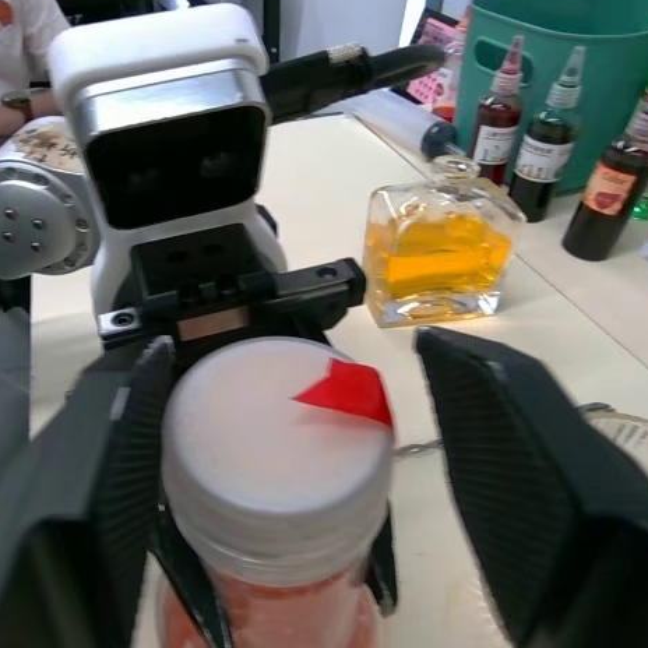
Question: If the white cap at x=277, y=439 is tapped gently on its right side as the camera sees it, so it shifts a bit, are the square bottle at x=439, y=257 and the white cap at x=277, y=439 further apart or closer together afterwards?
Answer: further apart

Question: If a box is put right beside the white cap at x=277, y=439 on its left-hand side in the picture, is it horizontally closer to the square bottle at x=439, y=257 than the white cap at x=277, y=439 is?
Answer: no

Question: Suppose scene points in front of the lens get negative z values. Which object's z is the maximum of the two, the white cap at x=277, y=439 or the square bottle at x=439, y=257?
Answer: the white cap

